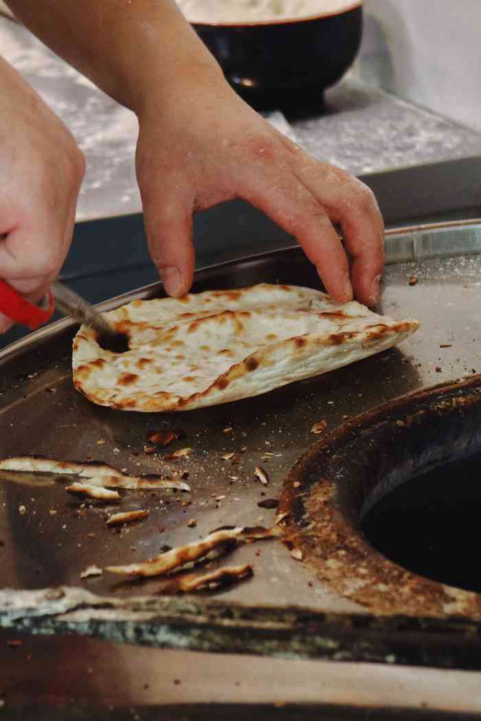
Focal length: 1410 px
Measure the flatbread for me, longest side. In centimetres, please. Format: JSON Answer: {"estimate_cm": 22.0}
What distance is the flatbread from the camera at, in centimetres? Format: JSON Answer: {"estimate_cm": 90.8}
